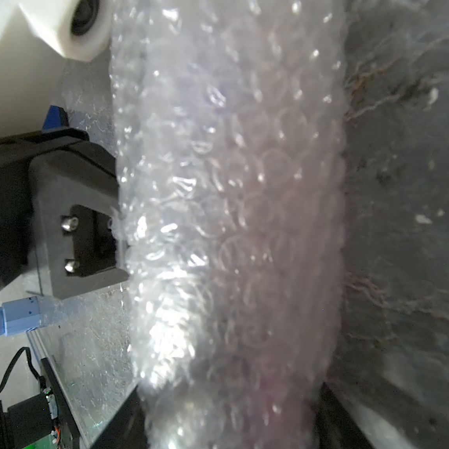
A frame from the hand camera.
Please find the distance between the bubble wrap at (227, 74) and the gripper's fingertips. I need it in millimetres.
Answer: Approx. 91 millimetres.
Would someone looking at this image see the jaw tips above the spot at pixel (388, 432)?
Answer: Yes.
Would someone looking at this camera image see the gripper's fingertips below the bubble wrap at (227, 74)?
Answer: Yes.
